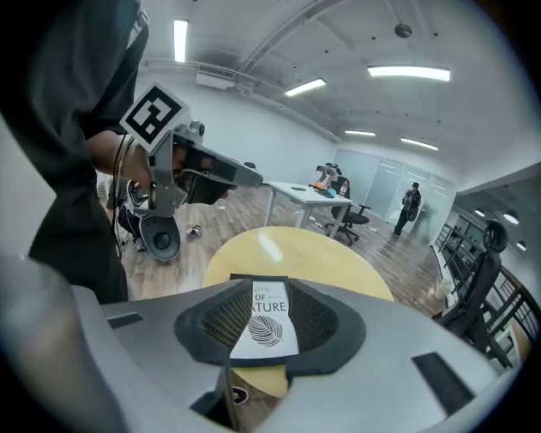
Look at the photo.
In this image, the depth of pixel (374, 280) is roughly 0.37 m.
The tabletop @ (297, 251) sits 0.47 m from the camera.
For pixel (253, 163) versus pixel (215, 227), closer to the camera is pixel (215, 227).
